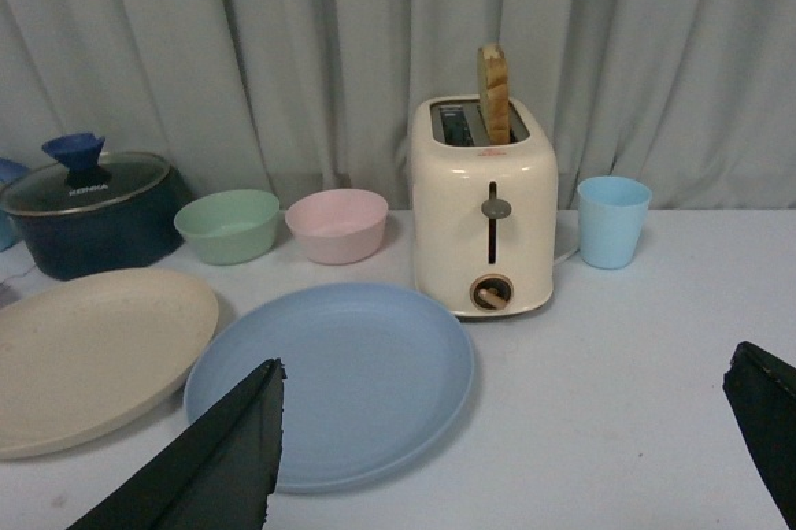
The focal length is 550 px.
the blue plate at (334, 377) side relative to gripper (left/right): Left
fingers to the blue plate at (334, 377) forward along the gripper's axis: 10.3 inches
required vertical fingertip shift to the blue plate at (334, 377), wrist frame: 10.1 inches down
